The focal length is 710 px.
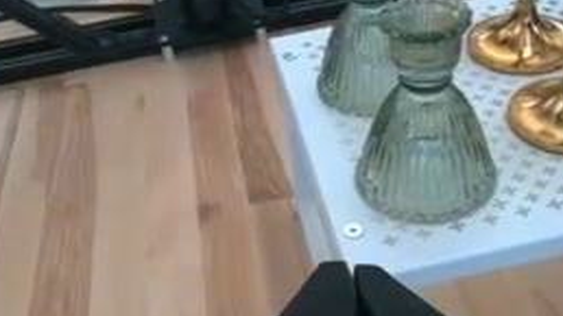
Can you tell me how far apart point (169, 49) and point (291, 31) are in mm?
141

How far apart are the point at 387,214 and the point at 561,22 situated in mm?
203

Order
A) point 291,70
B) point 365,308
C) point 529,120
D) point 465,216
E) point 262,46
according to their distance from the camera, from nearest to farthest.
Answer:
point 365,308 → point 465,216 → point 529,120 → point 291,70 → point 262,46

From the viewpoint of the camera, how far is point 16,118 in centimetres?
74.8

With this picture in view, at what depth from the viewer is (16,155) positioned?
0.696m

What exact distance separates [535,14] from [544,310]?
0.195 metres

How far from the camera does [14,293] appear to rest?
1.791 feet

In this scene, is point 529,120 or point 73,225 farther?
point 73,225

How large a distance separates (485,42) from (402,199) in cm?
15.2

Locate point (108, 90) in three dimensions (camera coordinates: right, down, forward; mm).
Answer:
(-187, -73, 773)

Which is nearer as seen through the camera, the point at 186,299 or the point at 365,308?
the point at 365,308

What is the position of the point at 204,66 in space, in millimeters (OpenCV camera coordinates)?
(-85, -100, 785)

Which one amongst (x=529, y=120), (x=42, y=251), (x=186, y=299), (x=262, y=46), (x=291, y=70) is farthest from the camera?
(x=262, y=46)

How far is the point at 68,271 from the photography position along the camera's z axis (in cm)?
55.8

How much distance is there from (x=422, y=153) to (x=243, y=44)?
1.691ft

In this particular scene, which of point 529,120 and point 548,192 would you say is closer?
point 548,192

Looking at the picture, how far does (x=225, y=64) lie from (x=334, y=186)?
17.52 inches

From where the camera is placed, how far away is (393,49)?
1.008 feet

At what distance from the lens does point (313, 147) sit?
15.33 inches

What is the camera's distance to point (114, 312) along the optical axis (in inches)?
20.42

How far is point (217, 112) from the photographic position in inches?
27.97

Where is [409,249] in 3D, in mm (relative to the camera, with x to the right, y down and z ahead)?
(58, 41, 321)

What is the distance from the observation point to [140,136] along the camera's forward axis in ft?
2.283
